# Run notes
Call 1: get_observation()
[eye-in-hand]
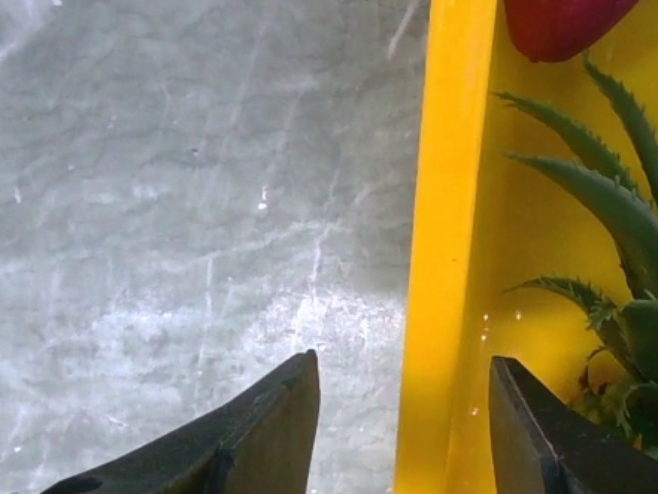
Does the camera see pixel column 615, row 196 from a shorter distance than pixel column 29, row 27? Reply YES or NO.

YES

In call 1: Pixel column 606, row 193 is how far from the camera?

about 126mm

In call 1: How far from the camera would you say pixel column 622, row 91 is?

about 155mm

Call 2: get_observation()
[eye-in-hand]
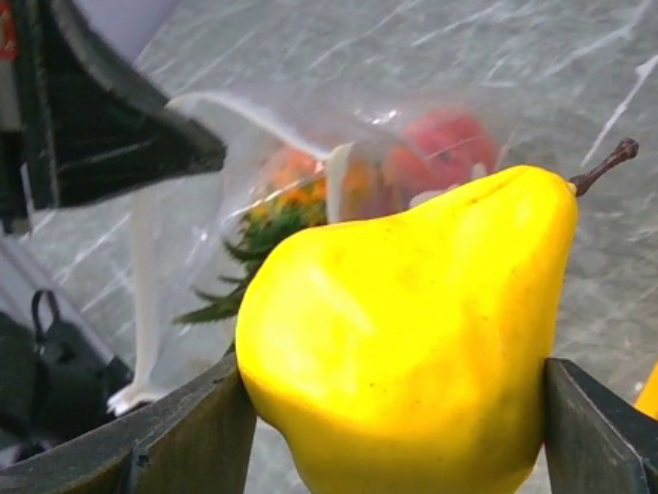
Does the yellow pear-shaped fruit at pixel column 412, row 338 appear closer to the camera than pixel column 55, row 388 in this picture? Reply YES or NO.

YES

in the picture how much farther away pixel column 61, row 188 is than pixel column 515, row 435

about 170mm

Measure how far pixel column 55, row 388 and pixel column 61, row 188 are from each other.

about 283mm

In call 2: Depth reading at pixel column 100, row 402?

about 553mm

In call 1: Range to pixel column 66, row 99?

about 202mm

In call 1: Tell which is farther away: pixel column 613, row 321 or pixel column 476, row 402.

pixel column 476, row 402

